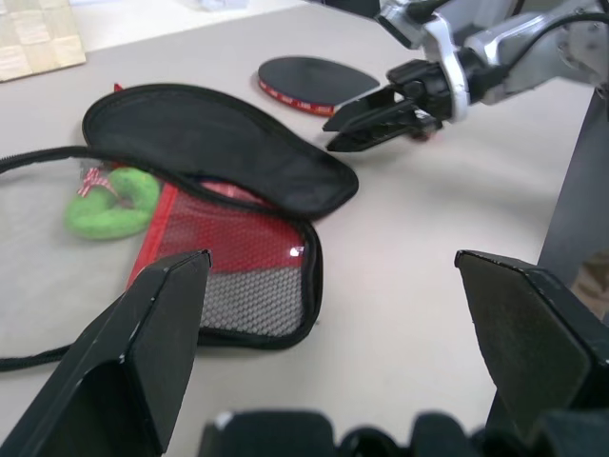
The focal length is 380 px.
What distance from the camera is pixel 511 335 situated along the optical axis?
78 millimetres

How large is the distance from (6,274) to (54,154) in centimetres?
12.1

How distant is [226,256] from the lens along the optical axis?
251mm

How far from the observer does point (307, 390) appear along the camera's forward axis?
0.193 m

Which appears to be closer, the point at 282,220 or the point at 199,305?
the point at 199,305

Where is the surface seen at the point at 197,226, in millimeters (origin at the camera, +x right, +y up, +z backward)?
(-76, 3, -265)

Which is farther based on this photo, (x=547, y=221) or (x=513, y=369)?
(x=547, y=221)

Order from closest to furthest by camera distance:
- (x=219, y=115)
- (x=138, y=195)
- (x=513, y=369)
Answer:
(x=513, y=369)
(x=138, y=195)
(x=219, y=115)

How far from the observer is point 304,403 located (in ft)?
0.618

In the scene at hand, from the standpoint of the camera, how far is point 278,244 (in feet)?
0.876

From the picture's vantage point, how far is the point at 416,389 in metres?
0.200

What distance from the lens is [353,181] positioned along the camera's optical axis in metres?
0.328

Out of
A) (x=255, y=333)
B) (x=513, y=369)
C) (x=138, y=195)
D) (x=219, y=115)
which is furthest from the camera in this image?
(x=219, y=115)

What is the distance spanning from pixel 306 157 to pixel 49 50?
0.350 m

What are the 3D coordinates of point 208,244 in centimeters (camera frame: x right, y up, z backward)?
(-6.6, -1.0, -25.6)

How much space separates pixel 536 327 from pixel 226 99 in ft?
1.301

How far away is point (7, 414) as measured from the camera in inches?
6.69

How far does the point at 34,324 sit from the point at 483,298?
0.226 metres

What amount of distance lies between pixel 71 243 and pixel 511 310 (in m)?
0.259

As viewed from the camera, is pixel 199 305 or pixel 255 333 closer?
pixel 199 305

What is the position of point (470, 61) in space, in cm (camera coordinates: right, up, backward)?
(13.5, 13.9, -30.7)

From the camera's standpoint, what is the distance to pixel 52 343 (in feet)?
0.647

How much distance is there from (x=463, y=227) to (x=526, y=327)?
245mm
